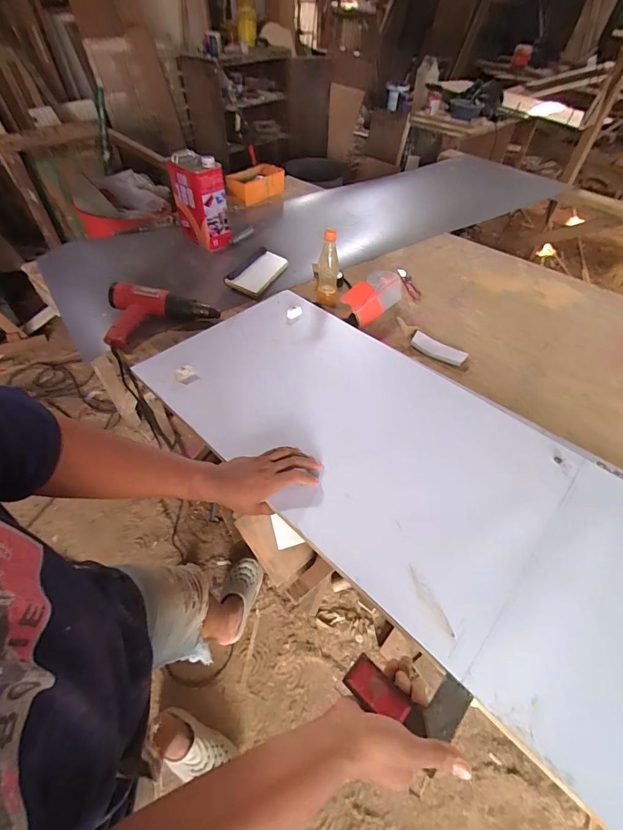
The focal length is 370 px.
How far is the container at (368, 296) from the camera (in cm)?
102.5
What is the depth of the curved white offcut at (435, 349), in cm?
94.9
